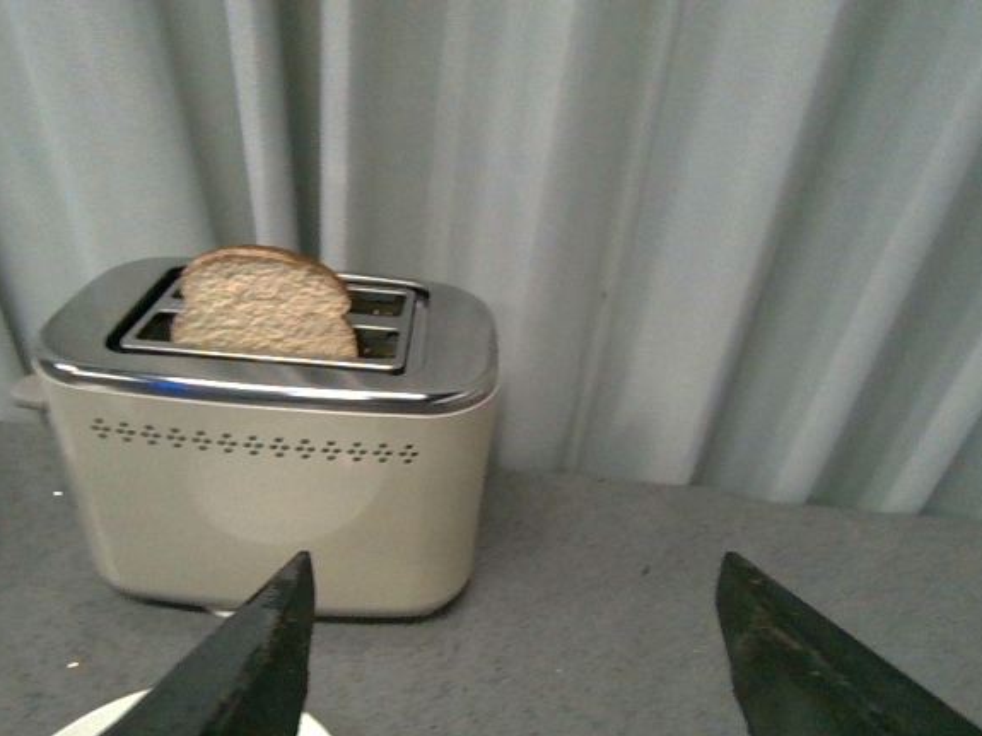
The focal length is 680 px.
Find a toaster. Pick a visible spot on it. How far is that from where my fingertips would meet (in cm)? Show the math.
Where the fingertips would meet: at (501, 570), depth: about 10.0 cm
Toaster: at (217, 465), depth: about 36.0 cm
Forward = object depth - fingertip depth = 36.0 - 10.0 = 26.0 cm
Right of the fingertips: about -13.0 cm
Down from the fingertips: about 0.2 cm
Straight-line distance = sqrt(forward^2 + right^2 + down^2) = sqrt(26.0^2 + (-13.0)^2 + 0.2^2) = 29.1 cm
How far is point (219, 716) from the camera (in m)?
0.07
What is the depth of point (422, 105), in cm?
48.4
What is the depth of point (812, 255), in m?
0.51
